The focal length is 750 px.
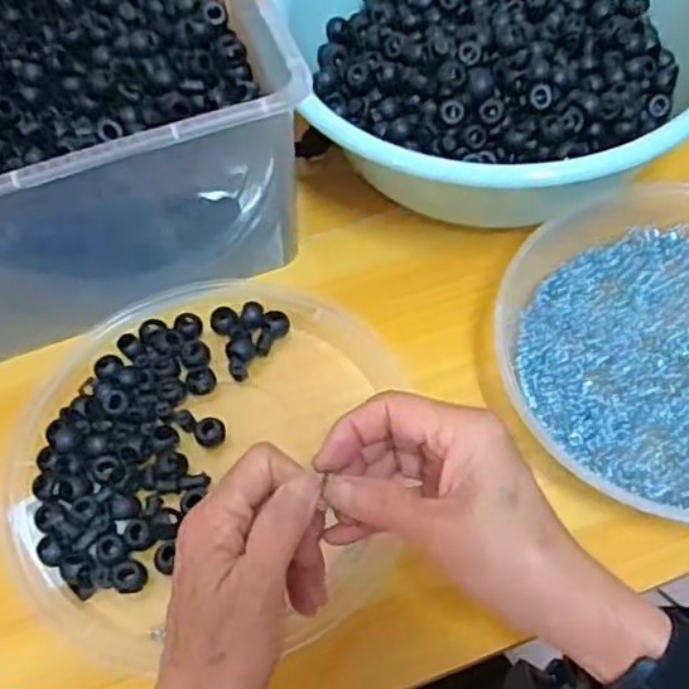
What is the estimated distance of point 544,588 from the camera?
26.7 cm

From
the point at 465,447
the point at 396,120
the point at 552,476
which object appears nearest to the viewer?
the point at 465,447

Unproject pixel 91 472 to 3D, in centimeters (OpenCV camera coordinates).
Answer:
(-14.0, 7.4, 43.2)

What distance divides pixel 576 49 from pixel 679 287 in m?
0.18

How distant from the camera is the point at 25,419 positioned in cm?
45.6

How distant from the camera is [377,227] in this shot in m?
0.52

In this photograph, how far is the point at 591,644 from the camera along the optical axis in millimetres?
268

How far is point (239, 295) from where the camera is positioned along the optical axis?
494mm

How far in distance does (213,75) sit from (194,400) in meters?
0.21

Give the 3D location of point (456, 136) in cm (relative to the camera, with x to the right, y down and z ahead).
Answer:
(7.2, -12.8, 48.3)

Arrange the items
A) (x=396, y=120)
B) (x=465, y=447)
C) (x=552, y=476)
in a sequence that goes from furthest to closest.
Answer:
(x=396, y=120) → (x=552, y=476) → (x=465, y=447)

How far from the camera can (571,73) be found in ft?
1.66

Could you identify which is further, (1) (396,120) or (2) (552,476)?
(1) (396,120)

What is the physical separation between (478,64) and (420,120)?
0.05 metres

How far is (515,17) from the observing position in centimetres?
53.0

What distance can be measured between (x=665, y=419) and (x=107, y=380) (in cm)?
33.0

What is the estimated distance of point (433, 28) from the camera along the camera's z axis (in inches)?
21.12

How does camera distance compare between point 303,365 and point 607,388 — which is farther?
point 303,365

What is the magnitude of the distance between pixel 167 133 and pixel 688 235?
1.060 feet

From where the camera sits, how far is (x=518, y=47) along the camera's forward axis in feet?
1.61

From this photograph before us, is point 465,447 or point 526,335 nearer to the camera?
point 465,447

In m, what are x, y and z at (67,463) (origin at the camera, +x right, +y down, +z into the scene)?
(-0.153, 0.069, 0.432)

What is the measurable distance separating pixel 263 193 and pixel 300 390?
0.389 ft
